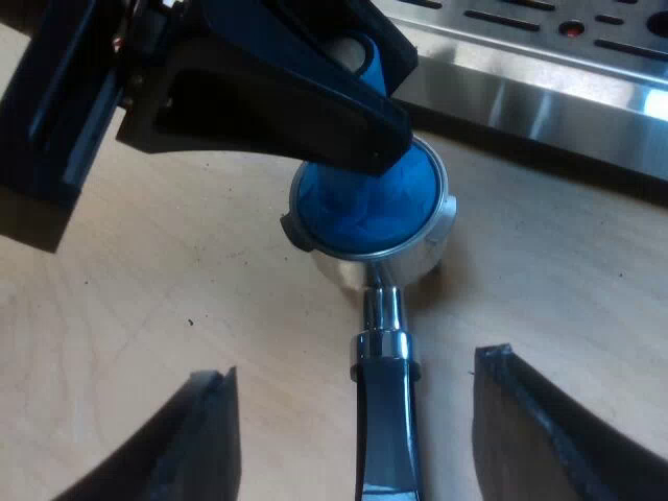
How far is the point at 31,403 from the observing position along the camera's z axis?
0.287 m

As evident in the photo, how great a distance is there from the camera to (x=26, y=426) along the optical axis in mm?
281

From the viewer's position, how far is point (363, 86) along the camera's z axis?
0.173m

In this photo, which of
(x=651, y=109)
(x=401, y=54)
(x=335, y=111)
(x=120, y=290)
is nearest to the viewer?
(x=335, y=111)

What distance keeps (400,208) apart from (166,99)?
0.095 metres

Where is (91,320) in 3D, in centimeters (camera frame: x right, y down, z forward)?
(-12.1, 2.8, 30.7)

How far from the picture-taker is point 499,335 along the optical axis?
263 millimetres

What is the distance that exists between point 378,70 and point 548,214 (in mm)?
141

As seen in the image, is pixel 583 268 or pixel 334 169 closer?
pixel 334 169

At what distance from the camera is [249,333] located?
286 mm

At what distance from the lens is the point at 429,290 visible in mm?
281

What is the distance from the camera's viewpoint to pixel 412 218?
22.6 centimetres

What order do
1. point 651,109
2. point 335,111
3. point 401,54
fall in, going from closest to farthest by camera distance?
1. point 335,111
2. point 401,54
3. point 651,109

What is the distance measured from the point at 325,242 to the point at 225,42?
9.9 centimetres

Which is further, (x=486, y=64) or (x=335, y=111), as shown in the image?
(x=486, y=64)

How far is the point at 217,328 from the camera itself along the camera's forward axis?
29.1cm

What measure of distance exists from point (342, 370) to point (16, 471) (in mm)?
143

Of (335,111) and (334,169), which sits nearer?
(335,111)

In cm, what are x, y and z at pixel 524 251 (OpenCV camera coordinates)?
(8.0, -0.5, 28.4)

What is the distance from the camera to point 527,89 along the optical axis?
0.273 m

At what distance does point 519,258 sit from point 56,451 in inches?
8.44

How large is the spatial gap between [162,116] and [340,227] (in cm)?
8.3

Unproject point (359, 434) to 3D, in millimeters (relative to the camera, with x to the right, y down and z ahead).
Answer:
(5, 59, 218)
